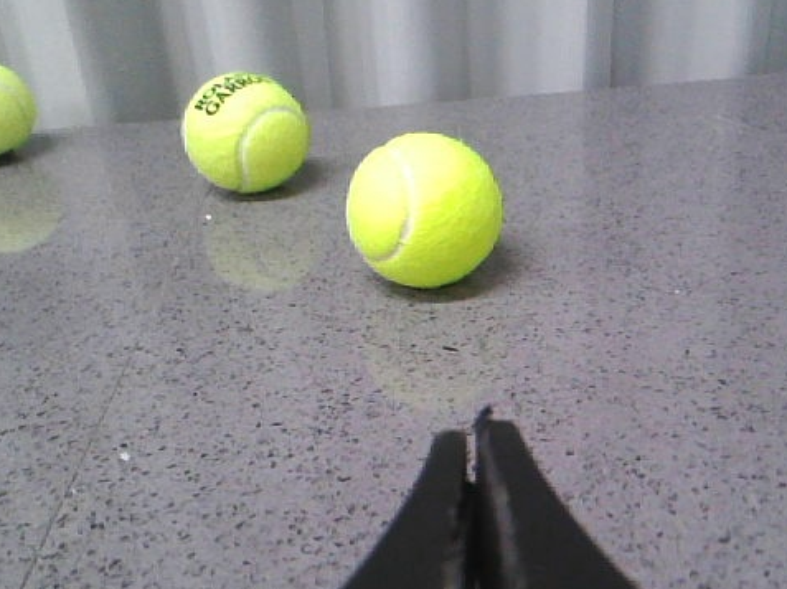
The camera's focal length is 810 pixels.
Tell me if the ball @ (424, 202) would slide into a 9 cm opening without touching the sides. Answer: Yes
